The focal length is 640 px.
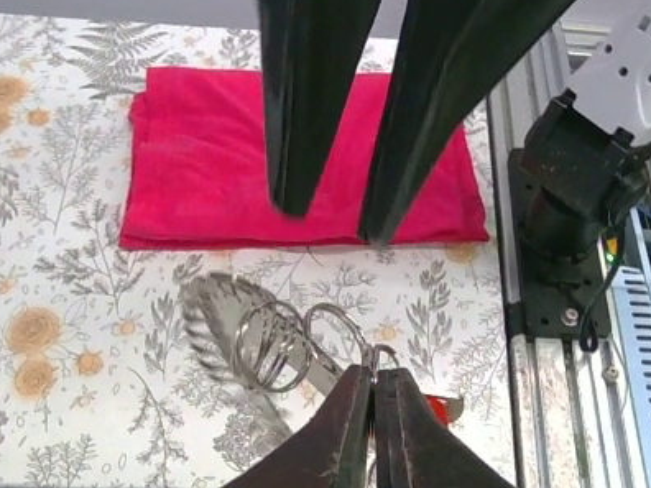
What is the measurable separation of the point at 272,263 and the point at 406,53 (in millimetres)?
441

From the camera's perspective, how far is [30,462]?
0.45m

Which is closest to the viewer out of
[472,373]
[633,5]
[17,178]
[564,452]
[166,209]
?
[633,5]

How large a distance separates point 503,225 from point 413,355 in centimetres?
15.5

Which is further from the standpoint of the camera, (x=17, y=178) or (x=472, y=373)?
(x=17, y=178)

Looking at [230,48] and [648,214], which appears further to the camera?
[230,48]

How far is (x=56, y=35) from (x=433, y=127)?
69.8 cm

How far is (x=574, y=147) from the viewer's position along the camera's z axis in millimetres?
433

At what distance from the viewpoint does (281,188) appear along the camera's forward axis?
0.13m

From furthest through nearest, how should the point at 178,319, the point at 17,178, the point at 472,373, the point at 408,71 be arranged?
the point at 17,178 > the point at 178,319 > the point at 472,373 > the point at 408,71

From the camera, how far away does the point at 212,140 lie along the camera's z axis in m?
0.60

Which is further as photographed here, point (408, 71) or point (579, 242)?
point (579, 242)

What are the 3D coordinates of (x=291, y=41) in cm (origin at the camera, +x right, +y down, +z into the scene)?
(-0.5, -3.4, 11.3)

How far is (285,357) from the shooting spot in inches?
18.89

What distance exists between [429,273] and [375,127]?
0.16 metres

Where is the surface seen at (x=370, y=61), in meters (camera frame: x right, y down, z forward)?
(0.049, -0.193, 0.696)

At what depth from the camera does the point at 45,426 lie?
1.510ft

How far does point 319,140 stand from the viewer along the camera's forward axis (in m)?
0.13

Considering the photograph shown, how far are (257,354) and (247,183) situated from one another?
0.16m

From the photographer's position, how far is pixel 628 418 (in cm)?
45.4

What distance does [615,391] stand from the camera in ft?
1.53

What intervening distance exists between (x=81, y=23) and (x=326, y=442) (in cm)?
73.4

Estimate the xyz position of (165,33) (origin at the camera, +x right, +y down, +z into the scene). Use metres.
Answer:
(-0.168, -0.222, 0.718)
